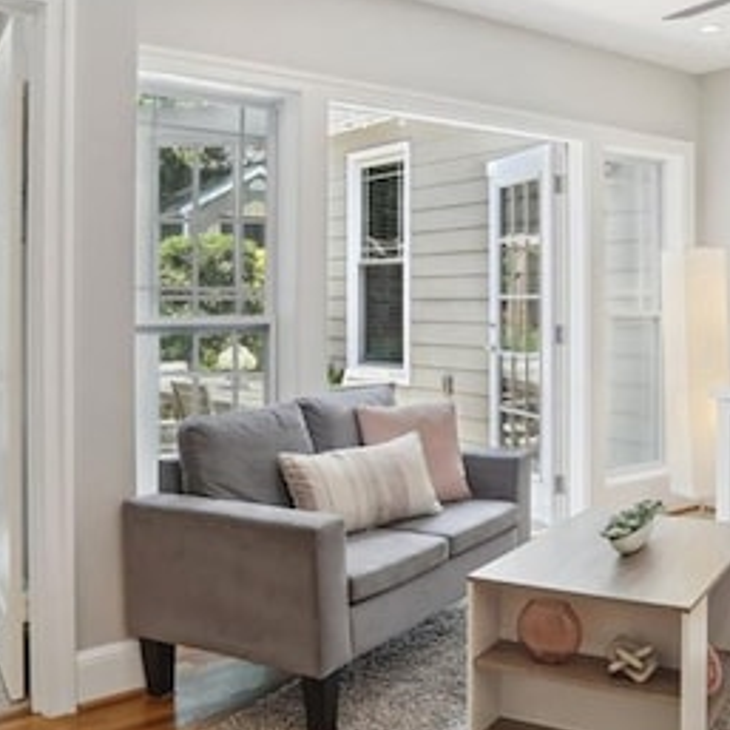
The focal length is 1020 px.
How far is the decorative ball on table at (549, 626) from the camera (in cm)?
272.5
